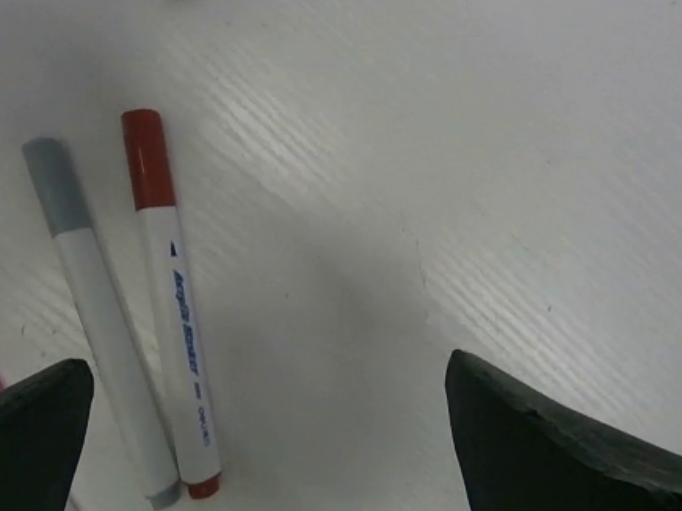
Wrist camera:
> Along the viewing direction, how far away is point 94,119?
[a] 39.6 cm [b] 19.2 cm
[b]
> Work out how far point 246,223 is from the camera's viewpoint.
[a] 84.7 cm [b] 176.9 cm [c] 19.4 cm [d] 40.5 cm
[c]
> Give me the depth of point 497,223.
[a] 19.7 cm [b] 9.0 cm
[a]
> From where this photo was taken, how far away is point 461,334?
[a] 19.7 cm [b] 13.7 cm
[a]
